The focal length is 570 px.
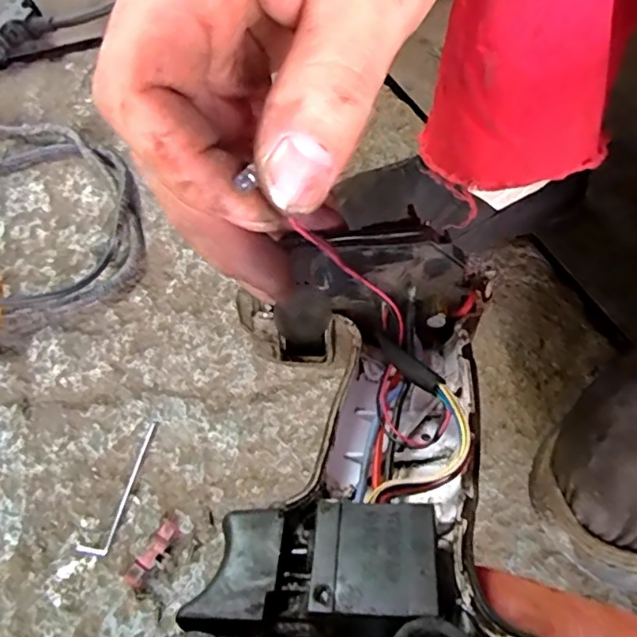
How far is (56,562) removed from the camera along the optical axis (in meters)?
0.343

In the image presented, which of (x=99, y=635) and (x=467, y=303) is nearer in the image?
(x=467, y=303)

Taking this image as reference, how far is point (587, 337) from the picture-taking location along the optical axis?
16.56 inches

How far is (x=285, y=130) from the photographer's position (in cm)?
13.5

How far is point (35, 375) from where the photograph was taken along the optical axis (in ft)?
1.356

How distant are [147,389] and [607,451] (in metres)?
0.296

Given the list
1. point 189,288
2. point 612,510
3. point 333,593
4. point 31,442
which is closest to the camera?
point 333,593

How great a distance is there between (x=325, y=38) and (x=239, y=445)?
293 mm

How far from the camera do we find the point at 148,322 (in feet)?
1.425

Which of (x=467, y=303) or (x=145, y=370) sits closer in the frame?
(x=467, y=303)

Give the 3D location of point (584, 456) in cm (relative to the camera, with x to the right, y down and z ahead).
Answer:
(14.5, 7.5, 30.9)

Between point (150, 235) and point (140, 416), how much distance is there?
0.165 meters

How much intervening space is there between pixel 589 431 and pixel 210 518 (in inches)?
9.09

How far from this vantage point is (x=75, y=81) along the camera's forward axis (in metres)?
0.615

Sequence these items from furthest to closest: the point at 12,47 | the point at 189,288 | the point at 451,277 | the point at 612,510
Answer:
1. the point at 12,47
2. the point at 189,288
3. the point at 612,510
4. the point at 451,277

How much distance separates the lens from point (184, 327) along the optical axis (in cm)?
43.2

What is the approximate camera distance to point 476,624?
127mm

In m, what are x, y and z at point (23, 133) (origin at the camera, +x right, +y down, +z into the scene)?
(-0.290, -0.181, 0.558)

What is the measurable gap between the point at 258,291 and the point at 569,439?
241mm

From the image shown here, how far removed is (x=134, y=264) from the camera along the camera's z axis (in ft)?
1.513

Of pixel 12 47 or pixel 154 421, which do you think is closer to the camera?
pixel 154 421

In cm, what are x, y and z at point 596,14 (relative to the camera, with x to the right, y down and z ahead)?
(12.0, -13.1, 24.5)

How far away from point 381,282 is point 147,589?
0.257 metres
